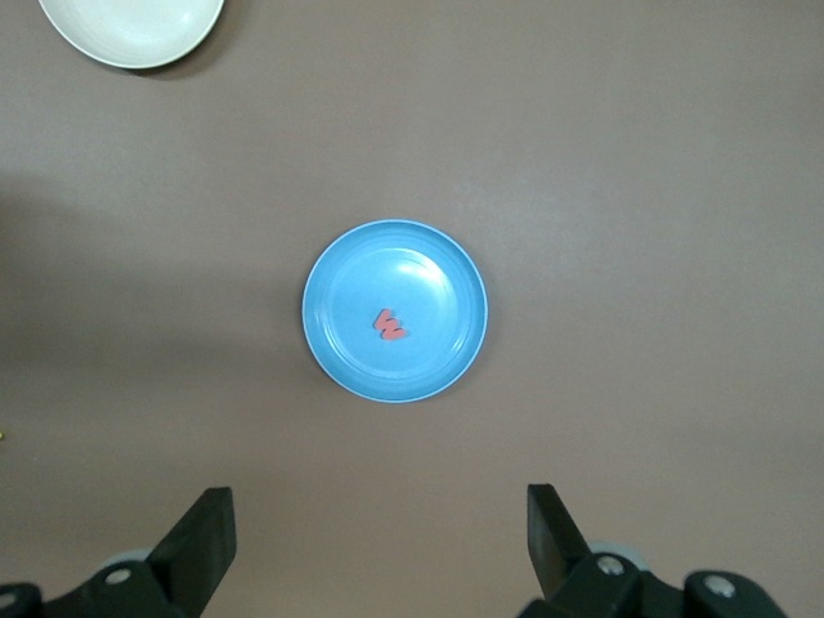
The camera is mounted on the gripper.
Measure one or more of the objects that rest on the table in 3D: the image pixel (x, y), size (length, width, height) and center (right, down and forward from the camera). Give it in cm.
1. blue plate: [394, 310], [19.3, 19.3, 1.9], [-1.8, 0.3, 54.7] cm

